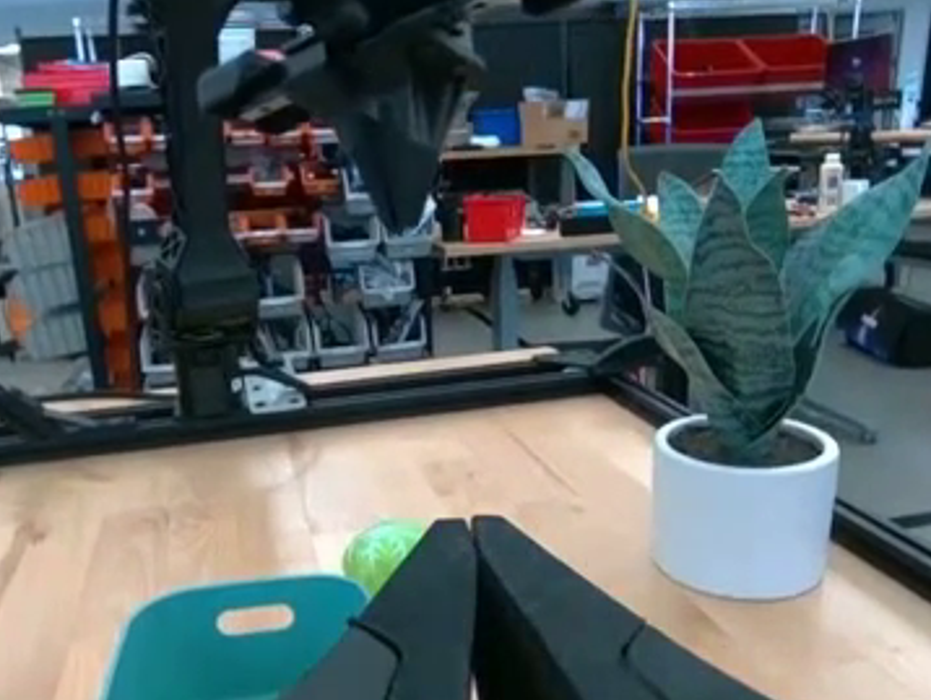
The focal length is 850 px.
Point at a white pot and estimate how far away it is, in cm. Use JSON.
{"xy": [739, 519], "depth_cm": 43.3}
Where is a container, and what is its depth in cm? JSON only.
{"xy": [198, 675], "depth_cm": 37.4}
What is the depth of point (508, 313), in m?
2.690
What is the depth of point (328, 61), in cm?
35.8
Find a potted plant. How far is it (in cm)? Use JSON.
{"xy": [758, 284], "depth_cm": 38.5}
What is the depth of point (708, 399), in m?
0.445
